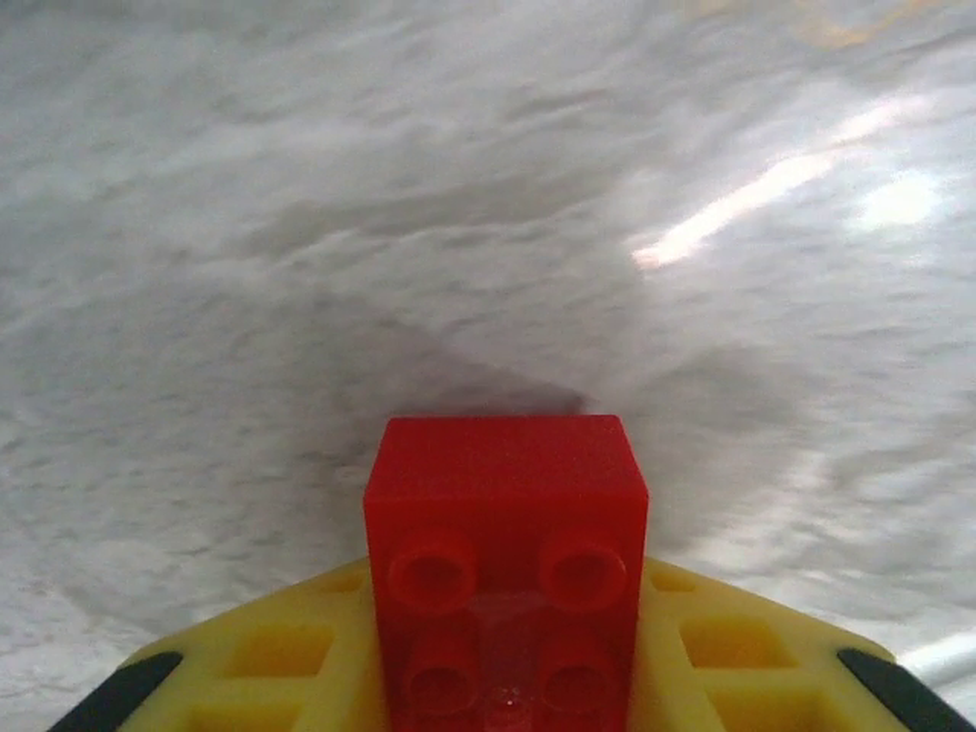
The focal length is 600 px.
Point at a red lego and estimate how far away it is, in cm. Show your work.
Position in the image: (507, 522)
Edges: (372, 574), (639, 574)
Size in the image = 639 − 372 = 267 px
Actual size ≈ 3.1 cm
Distance = focal length × actual size ÷ size in the image = 600 × 3.1 ÷ 267 = 7.0 cm
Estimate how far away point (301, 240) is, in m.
0.073
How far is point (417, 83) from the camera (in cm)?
6.6
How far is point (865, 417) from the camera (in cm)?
9.0
